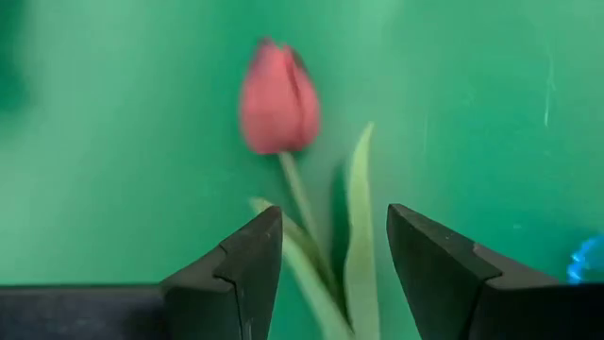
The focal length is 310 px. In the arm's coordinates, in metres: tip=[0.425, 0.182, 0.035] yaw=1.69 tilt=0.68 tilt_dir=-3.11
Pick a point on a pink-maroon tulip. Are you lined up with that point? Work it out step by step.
Pink-maroon tulip: at (279, 102)
Spot straight below the gripper: (318, 230)
Gap right in the image ~ -0.019 m
Gap up in the image ~ 0.053 m
Image right, in the arm's axes = (cos(yaw), sin(yaw)) = (cos(1.69), sin(1.69)) = (-0.119, 0.993)
Image up, in the arm's axes = (-sin(yaw), cos(yaw)) = (-0.993, -0.119)
Move = gap right * image right + gap up * image up = -0.019 * (-0.119, 0.993) + 0.053 * (-0.993, -0.119) = (-0.050, -0.025) m
Target = tip + move = (0.425, 0.182) + (-0.050, -0.025) = (0.375, 0.157) m
Distance to move = sqrt((-0.050)**2 + (-0.025)**2) = 0.056 m
Lined up (within 0.02 m)? 0.056 >= 0.02, so no
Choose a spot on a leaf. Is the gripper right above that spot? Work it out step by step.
Leaf: at (360, 265)
Spot straight below the gripper: (318, 230)
Gap right in the image ~ 0.018 m
Gap up in the image ~ -0.015 m
Image right, in the arm's axes = (cos(yaw), sin(yaw)) = (cos(1.69), sin(1.69)) = (-0.119, 0.993)
Image up, in the arm's axes = (-sin(yaw), cos(yaw)) = (-0.993, -0.119)
Move = gap right * image right + gap up * image up = 0.018 * (-0.119, 0.993) + (-0.015) * (-0.993, -0.119) = (0.013, 0.020) m
Target = tip + move = (0.425, 0.182) + (0.013, 0.020) = (0.438, 0.202) m
Distance to move = sqrt(0.013**2 + 0.020**2) = 0.024 m
Lined up (within 0.02 m)? 0.024 >= 0.02, so no
